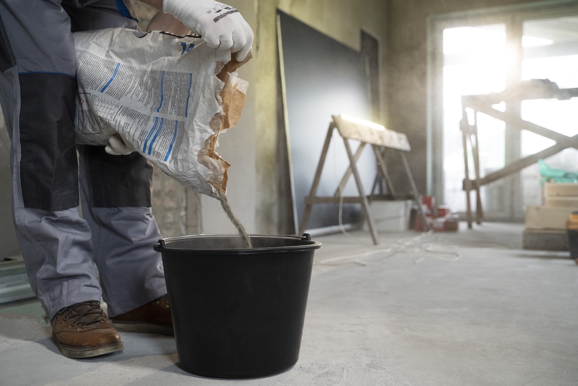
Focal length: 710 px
> Quick one: is the black plastic bucket at column 237, row 301 under 0.47 m wide?
(A) No
(B) Yes
B
> Depth of the paper cement bag at column 160, row 99 from the viewer?
(A) 1.61 m
(B) 4.14 m
(C) 2.58 m
(D) 6.63 m
A
> Give me the range from the camera to the black plastic bucket at column 237, row 301.
(A) 0.82 m
(B) 1.51 m
B
> Depth to the brown leather work boot at column 84, row 331, please.
(A) 3.23 m
(B) 0.43 m
(C) 1.65 m
(D) 0.84 m
C
